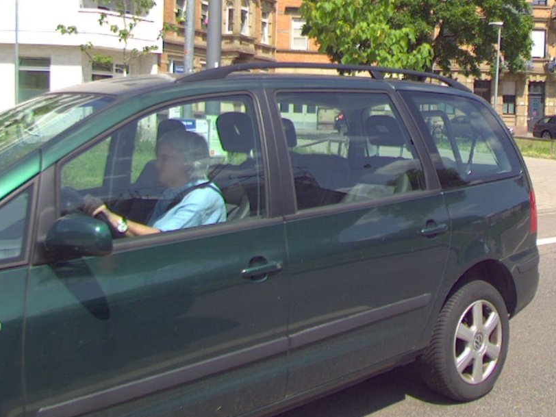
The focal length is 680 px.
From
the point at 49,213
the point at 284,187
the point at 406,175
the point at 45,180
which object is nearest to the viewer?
the point at 45,180

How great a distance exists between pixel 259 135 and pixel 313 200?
942 mm

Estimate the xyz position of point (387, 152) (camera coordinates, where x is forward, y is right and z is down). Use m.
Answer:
(3.83, 0.62, -0.31)

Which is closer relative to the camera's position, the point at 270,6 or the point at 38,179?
the point at 38,179

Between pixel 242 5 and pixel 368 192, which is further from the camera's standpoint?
pixel 242 5

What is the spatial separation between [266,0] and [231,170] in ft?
140

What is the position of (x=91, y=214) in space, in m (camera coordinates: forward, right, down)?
(4.01, -1.07, 0.03)

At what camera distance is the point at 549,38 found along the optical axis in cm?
4547

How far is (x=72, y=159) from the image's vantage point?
7.91ft

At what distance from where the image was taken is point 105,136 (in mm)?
2545

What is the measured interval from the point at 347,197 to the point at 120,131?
5.60 feet

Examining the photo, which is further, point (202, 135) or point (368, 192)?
point (368, 192)

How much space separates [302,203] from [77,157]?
1.93 m

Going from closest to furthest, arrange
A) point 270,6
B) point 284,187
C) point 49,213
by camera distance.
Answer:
point 49,213, point 284,187, point 270,6

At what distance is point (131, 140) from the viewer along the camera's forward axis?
2.56m

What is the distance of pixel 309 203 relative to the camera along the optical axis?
4.17 meters

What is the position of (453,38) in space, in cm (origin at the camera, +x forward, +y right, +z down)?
(3099, 826, -766)

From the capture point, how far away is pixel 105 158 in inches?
102

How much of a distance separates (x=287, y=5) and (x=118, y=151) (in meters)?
44.5

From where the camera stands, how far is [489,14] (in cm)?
2685

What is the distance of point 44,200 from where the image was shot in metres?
3.81

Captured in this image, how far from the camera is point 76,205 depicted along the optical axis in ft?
13.1

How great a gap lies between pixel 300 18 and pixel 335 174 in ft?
37.0
